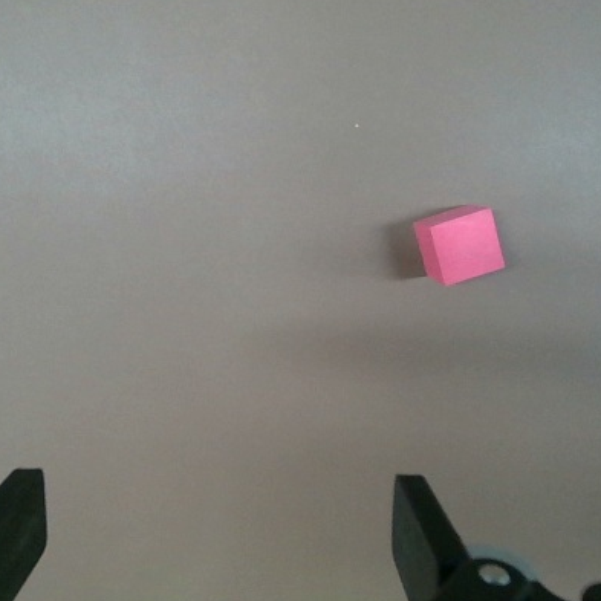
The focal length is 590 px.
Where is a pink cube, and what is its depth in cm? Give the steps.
Position in the image: (458, 239)
Endpoints: (423, 255), (498, 233)
Size in pixels = √((498 − 423)² + (255 − 233)²) = 78 px
Physical size ≈ 7.1 cm
Depth = focal length × physical size ÷ size in pixels = 590 × 7.1 ÷ 78 = 53.7 cm
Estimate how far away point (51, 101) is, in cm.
59.0
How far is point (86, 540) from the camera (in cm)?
67.4
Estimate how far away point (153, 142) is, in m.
0.597
